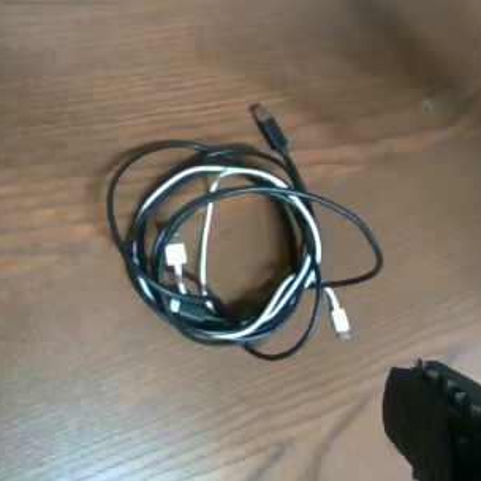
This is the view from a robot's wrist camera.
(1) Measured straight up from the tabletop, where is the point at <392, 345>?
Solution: about 0 mm
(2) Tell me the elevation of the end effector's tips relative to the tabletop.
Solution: about 266 mm
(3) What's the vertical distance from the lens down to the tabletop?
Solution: about 361 mm
